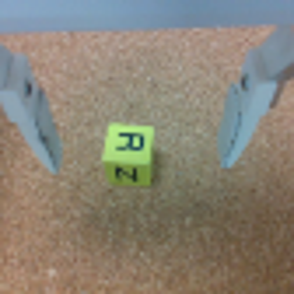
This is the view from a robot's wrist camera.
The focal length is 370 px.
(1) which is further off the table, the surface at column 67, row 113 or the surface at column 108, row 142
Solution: the surface at column 108, row 142
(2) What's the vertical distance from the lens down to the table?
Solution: ~25.9 cm
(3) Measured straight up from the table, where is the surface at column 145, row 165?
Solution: ~3.0 cm
